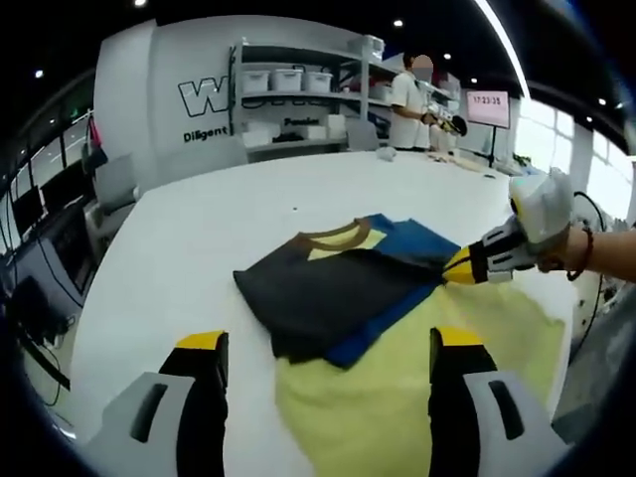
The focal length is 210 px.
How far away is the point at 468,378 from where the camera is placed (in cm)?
5.3

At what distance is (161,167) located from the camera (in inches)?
29.39

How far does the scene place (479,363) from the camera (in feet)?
0.198

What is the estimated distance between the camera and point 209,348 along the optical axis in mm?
78

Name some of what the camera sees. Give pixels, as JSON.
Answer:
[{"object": "yellow template", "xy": [418, 407]}]

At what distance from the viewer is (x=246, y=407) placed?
0.124m

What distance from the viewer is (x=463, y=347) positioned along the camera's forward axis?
76 mm
